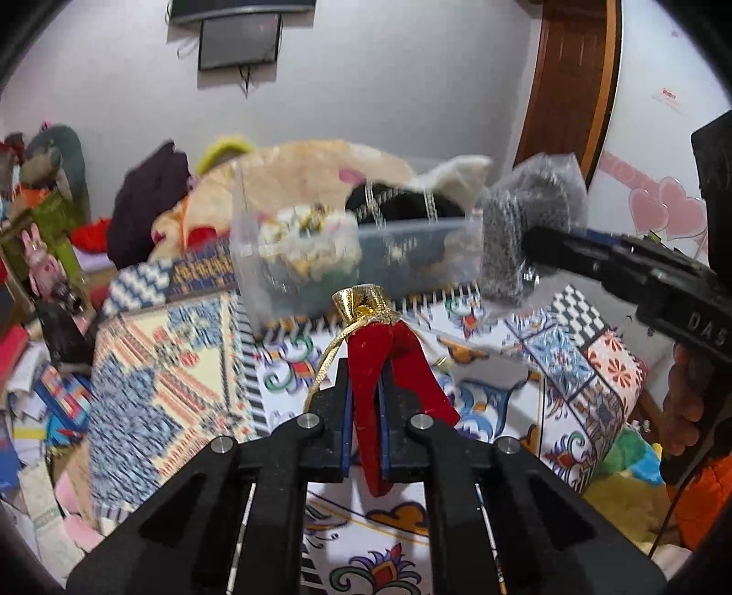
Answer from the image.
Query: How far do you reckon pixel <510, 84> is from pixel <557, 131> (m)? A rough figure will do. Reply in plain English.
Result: Close to 0.52 meters.
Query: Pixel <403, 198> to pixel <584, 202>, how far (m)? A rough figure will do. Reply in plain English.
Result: 0.14 meters
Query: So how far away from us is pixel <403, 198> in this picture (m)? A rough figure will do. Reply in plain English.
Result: 0.21 meters.
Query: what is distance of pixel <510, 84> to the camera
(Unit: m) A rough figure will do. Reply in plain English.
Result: It's 1.52 meters away.
